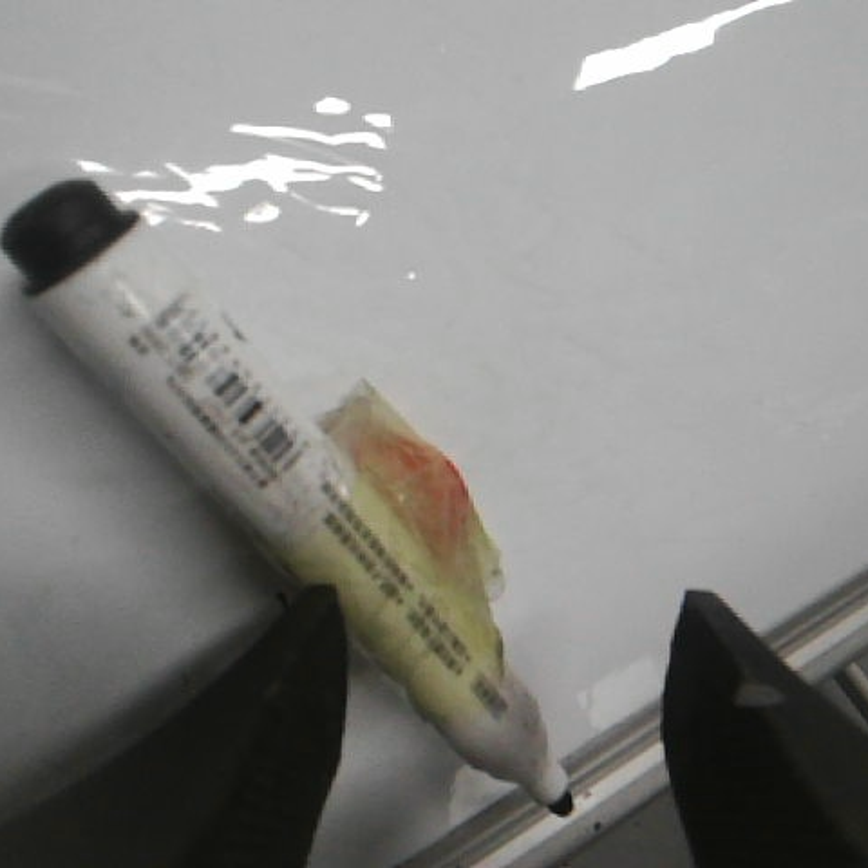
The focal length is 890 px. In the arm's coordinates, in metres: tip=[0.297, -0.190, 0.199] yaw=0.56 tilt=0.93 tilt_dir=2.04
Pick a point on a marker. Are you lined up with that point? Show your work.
Marker: at (279, 460)
Going straight down, the gripper lands at: (483, 703)
Offset right in the picture ≈ -0.032 m
Offset up in the picture ≈ 0.019 m
Picture right, in the arm's axes = (cos(yaw), sin(yaw)) = (cos(0.56), sin(0.56)) = (0.847, 0.531)
Picture up, in the arm's axes = (-sin(yaw), cos(yaw)) = (-0.531, 0.847)
Move = offset right × picture right + offset up × picture up = -0.032 × (0.847, 0.531) + 0.019 × (-0.531, 0.847) = (-0.037, -0.001) m
Goal = tip + move = (0.297, -0.190) + (-0.037, -0.001) = (0.260, -0.191) m
Distance to move = √((-0.037)² + (-0.001)²) = 0.037 m
Lined up (within 0.02 m)? 0.037 ≥ 0.02, so no
